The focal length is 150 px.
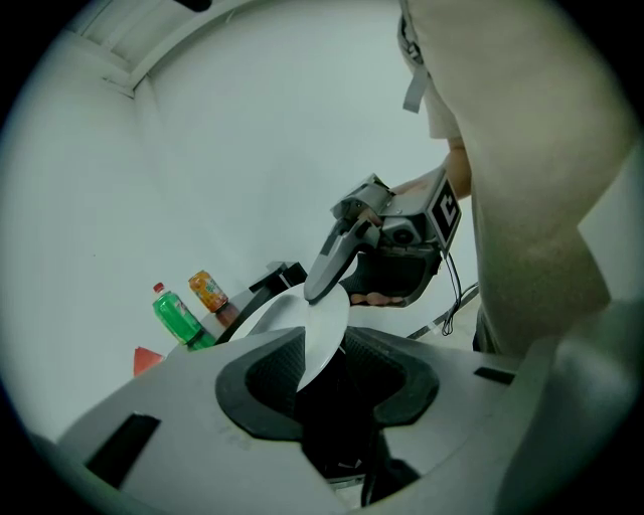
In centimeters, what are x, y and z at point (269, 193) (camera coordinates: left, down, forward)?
(24.6, -27.7, 61.4)

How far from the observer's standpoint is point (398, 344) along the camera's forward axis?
0.239ft

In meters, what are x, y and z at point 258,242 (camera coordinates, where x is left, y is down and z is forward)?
(0.309, -0.064, 0.664)

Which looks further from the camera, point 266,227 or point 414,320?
point 414,320

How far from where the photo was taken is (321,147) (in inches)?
22.94

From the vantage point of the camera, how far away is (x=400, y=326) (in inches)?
35.26

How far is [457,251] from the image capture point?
748 mm

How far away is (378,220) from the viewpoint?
0.516 feet

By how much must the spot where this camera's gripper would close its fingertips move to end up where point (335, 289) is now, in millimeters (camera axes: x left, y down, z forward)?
(-3, -19, 47)

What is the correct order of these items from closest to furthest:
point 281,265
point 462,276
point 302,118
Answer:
point 281,265, point 302,118, point 462,276

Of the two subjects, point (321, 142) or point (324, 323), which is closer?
point (324, 323)

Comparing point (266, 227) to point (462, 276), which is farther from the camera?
point (462, 276)

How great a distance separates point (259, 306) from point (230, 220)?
0.543 meters

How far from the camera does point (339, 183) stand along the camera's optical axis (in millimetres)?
630

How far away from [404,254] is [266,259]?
0.645 meters

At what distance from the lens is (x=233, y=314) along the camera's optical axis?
244mm

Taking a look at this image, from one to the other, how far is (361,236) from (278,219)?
0.561 meters

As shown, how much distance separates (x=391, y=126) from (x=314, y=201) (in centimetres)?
54.6

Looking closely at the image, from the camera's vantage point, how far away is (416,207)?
0.110 metres

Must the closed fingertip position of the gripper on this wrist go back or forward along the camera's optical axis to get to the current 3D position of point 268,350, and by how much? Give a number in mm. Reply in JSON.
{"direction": "back", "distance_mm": 36}

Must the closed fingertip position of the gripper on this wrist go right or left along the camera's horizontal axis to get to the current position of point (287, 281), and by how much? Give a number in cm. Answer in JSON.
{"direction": "left", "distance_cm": 9.3}

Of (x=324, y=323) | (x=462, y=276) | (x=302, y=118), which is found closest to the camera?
(x=324, y=323)

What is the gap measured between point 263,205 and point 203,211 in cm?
30.8

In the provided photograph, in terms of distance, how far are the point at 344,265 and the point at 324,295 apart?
38 mm

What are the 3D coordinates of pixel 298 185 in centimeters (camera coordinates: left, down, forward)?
(11.7, -31.0, 61.8)

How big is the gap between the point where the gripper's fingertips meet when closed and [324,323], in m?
0.019

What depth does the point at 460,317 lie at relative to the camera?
0.862 meters
